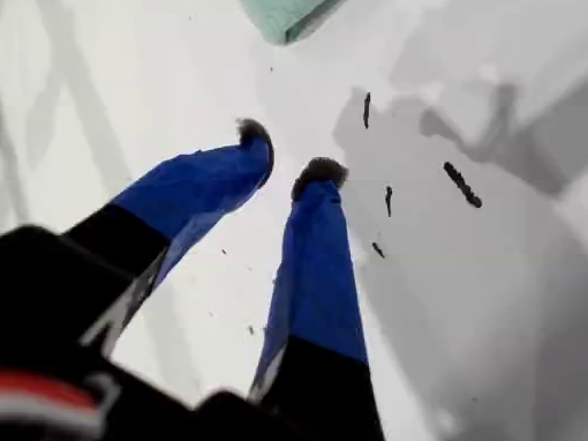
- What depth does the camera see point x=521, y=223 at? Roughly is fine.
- 0.13 metres
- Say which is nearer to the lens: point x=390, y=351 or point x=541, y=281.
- point x=541, y=281
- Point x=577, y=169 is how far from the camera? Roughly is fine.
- 0.12 metres
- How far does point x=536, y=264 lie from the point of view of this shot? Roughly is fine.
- 0.13 metres
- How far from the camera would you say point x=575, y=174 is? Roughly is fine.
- 0.12 metres
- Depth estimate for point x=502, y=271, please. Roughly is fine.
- 0.14 metres
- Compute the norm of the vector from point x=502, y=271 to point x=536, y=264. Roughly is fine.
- 0.01 metres
